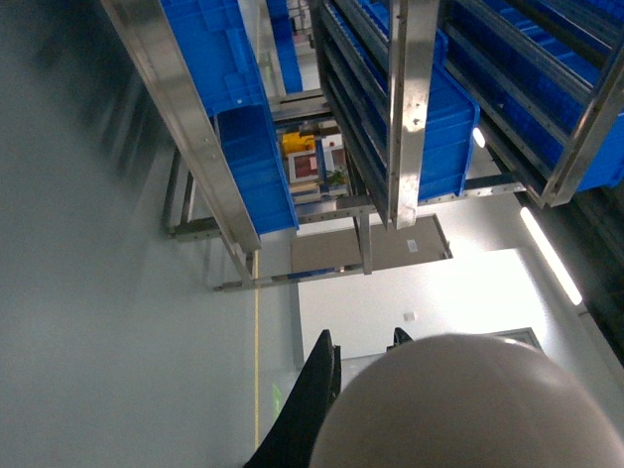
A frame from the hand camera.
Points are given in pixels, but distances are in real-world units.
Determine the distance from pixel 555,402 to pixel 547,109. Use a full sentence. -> The actual distance between pixel 555,402 and pixel 547,109 is close to 161cm.
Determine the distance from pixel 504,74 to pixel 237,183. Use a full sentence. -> Measured point to point, pixel 504,74 and pixel 237,183 are 113cm apart.
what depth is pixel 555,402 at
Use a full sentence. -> The range from the camera to pixel 555,402 is 7cm.
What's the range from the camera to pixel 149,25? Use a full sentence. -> In this image, the depth of pixel 149,25 is roughly 83cm.
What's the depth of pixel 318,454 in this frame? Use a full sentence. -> From where the picture was taken, pixel 318,454 is about 8cm away.
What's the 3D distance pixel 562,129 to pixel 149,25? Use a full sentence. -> As the crow flies, pixel 562,129 to pixel 149,25 is 128cm.
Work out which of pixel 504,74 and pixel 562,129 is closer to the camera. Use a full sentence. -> Of pixel 504,74 and pixel 562,129, the camera is closer to pixel 562,129.
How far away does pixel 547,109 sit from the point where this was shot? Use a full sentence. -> From where the picture was taken, pixel 547,109 is about 139cm away.
